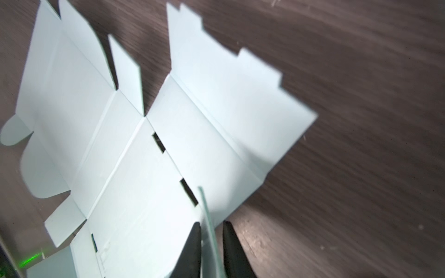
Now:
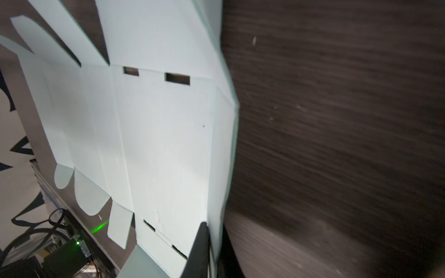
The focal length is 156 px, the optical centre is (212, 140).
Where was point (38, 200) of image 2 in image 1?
out of view
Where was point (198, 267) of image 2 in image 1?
on the gripper
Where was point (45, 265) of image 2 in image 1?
out of view
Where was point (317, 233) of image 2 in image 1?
out of view
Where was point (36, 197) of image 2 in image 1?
out of view
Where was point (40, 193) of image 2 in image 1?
out of view
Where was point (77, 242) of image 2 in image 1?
out of view
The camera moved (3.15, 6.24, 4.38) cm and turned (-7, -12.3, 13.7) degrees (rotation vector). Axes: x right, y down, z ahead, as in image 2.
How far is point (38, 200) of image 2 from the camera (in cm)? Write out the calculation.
In image 1: out of view, so can't triangulate
Estimated depth ≈ 52.4 cm
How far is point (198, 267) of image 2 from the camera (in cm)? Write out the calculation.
In image 1: it moves with the camera, so can't triangulate
Estimated depth ≈ 6.1 cm
